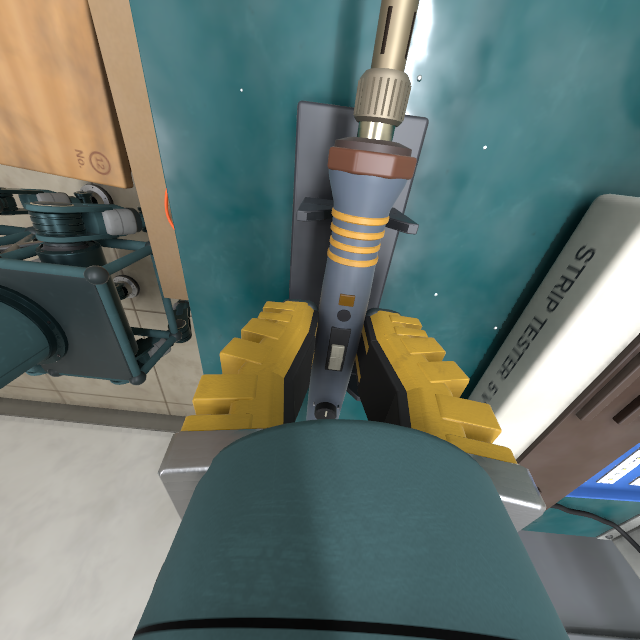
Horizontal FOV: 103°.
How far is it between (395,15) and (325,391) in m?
0.131

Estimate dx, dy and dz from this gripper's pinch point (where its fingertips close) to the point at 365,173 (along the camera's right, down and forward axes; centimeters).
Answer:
(0.5, -5.4, -4.5)

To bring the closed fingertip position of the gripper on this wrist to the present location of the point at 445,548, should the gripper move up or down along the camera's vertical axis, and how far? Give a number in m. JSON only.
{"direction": "down", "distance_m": 0.016}

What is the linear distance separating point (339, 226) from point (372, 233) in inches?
0.46

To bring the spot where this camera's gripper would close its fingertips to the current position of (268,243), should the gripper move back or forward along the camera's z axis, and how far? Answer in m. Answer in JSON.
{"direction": "forward", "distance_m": 0.033}

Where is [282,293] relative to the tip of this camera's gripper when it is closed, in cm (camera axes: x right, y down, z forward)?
(-3.3, -2.9, 5.0)

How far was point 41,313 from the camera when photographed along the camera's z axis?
48.5cm

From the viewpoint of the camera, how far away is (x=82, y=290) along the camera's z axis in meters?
0.464

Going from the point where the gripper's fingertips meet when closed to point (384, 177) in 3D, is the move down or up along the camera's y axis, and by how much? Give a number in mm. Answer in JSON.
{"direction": "up", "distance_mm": 53}

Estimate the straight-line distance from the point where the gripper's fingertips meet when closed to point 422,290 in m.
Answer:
0.079

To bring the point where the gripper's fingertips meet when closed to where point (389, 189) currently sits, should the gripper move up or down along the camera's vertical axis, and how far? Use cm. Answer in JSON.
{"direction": "up", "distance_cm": 5.1}

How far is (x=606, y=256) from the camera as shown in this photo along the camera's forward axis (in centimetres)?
11.7

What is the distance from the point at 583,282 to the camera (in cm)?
12.5

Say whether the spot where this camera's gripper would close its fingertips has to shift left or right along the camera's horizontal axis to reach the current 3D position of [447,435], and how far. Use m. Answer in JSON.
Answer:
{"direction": "right", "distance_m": 0.024}

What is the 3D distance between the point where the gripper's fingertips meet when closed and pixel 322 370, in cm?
1.6

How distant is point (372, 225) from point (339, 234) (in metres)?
0.012

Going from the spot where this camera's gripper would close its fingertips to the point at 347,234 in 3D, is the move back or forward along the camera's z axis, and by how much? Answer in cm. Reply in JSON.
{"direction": "back", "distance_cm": 3.1}

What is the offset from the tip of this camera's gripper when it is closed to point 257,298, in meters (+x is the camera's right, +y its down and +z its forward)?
(-0.051, -0.026, 0.053)

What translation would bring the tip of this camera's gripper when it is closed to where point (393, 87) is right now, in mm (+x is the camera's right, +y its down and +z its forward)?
(11, -73, -51)

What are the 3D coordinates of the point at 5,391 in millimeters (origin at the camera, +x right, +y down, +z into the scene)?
(-1771, 403, 1414)
